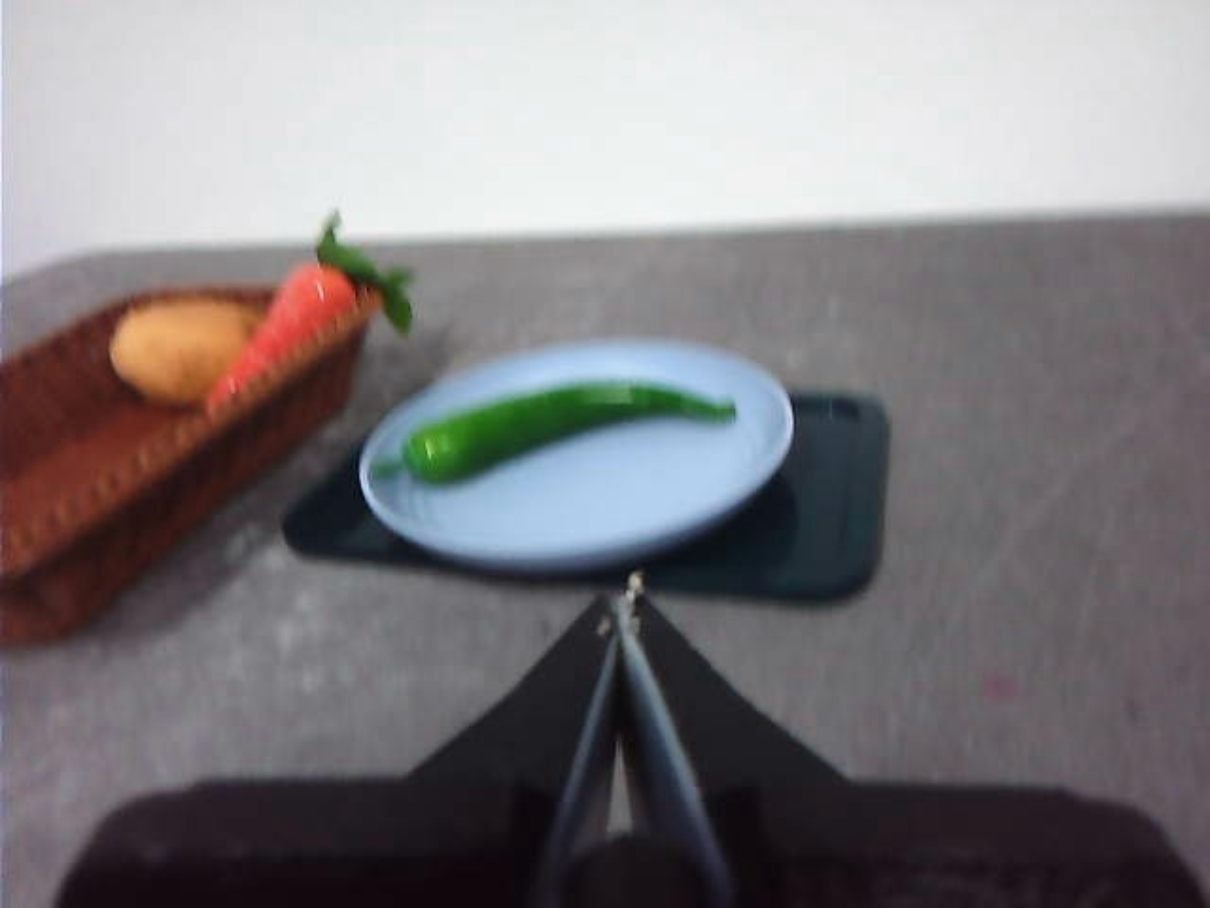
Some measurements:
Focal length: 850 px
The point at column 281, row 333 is 60 mm above the table.
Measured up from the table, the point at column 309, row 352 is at 60 mm.
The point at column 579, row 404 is 24 mm above the table.
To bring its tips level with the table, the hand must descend 131 mm.
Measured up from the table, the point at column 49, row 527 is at 63 mm.
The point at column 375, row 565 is 0 mm above the table.
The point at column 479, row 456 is 19 mm above the table.
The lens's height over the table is 219 mm.
